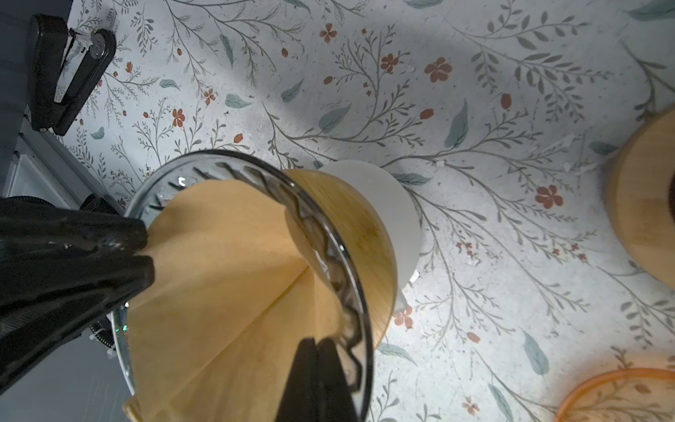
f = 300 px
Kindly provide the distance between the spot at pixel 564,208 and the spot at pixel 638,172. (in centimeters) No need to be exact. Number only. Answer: 4
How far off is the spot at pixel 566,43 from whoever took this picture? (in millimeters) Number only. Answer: 186
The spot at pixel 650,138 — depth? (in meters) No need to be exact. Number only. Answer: 0.16
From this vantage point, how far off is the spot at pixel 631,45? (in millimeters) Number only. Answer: 177
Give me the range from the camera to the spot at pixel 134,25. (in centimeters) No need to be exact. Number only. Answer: 32
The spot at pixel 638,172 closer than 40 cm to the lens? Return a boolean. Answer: True
